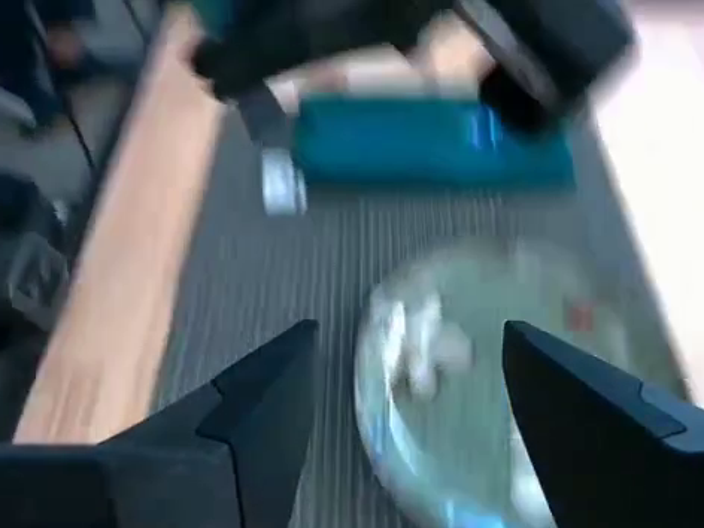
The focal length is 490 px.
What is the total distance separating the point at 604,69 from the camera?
0.134 metres

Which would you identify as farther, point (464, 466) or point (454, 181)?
point (454, 181)

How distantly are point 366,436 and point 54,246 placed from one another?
27.8 cm

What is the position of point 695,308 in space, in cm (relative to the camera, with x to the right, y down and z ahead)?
(26.8, 3.4, 36.0)

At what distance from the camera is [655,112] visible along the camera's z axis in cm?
49.8

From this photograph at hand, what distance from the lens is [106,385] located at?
0.330 m

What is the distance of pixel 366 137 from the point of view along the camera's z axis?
451 millimetres

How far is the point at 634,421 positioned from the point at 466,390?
27.2 cm

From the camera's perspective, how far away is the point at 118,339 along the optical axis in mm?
350

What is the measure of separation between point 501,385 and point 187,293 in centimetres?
23.8

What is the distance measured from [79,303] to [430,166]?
0.300 meters

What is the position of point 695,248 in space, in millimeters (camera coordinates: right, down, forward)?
(292, -13, 393)

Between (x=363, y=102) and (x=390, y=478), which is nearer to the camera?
(x=390, y=478)

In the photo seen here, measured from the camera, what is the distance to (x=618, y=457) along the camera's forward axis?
0.207 ft

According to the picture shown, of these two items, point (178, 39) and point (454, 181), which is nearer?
point (454, 181)

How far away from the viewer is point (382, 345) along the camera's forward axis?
1.107 ft

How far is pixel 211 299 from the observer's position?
369 mm

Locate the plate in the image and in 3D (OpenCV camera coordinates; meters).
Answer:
[479,400], at (0.085, 0.091, 0.319)
